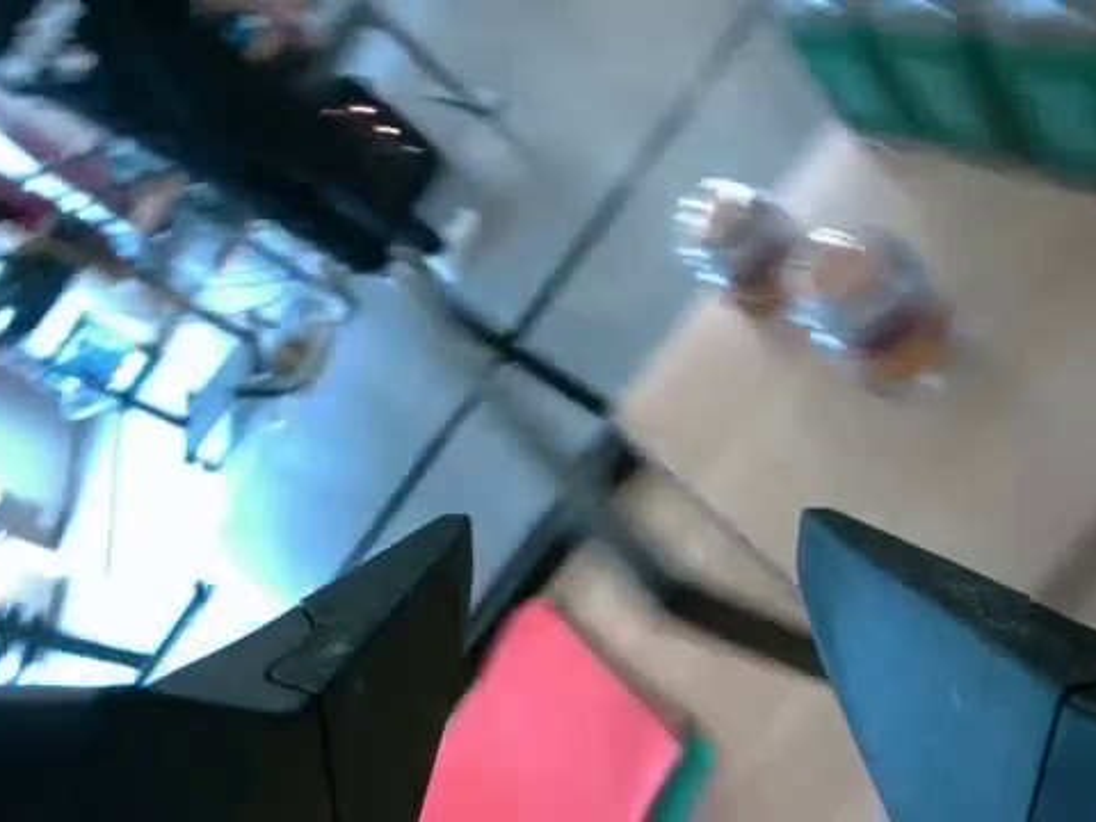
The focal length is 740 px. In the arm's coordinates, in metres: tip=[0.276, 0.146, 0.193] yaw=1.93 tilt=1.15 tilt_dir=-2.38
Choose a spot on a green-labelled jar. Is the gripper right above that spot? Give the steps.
Green-labelled jar: pixel (962, 126)
Where the gripper would land: (977, 744)
Gap right in the image ≈ 0.069 m, after correcting for the viewing angle (in raw pixels, the point is left of the landing spot)
Gap up in the image ≈ 0.198 m
Image right, in the arm's axes = (cos(yaw), sin(yaw)) = (cos(1.93), sin(1.93)) = (-0.352, 0.936)
Image up, in the arm's axes = (-sin(yaw), cos(yaw)) = (-0.936, -0.352)
Move = gap right × image right + gap up × image up = 0.069 × (-0.352, 0.936) + 0.198 × (-0.936, -0.352) = (-0.210, -0.005) m
Target = tip + move = (0.276, 0.146) + (-0.210, -0.005) = (0.066, 0.141) m
Length of the move = √((-0.210)² + (-0.005)²) = 0.210 m
Lined up (within 0.02 m)? 0.210 ≥ 0.02, so no
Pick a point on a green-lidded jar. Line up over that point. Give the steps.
Green-lidded jar: pixel (1085, 55)
Where the gripper would land: (977, 744)
Gap right in the image ≈ 0.100 m
Gap up in the image ≈ 0.150 m
Image right, in the arm's axes = (cos(yaw), sin(yaw)) = (cos(1.93), sin(1.93)) = (-0.352, 0.936)
Image up, in the arm's axes = (-sin(yaw), cos(yaw)) = (-0.936, -0.352)
Move = gap right × image right + gap up × image up = 0.100 × (-0.352, 0.936) + 0.150 × (-0.936, -0.352) = (-0.176, 0.041) m
Target = tip + move = (0.276, 0.146) + (-0.176, 0.041) = (0.100, 0.187) m
Length of the move = √((-0.176)² + 0.041²) = 0.181 m
Lined up before the move (within 0.02 m)? 0.181 ≥ 0.02, so no
